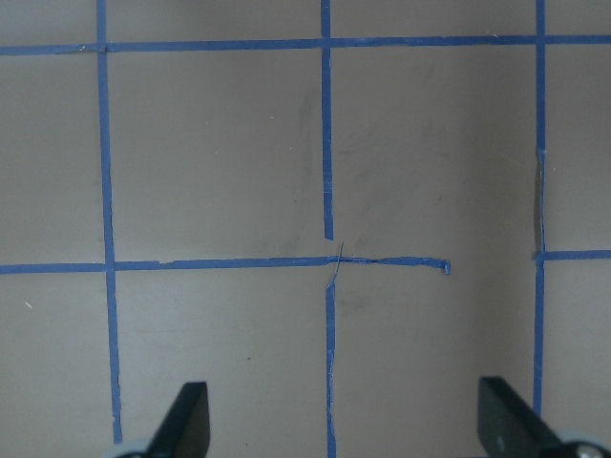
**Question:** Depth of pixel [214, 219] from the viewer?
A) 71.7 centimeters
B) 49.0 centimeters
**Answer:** B) 49.0 centimeters

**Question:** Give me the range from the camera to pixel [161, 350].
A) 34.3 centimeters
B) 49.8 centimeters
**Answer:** B) 49.8 centimeters

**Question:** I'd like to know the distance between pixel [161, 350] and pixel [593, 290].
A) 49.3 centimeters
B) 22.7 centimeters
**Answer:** A) 49.3 centimeters

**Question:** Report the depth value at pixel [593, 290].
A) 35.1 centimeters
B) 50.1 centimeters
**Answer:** B) 50.1 centimeters

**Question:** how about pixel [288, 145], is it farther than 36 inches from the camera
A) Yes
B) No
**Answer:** B) No

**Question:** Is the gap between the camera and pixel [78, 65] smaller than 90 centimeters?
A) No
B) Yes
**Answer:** B) Yes

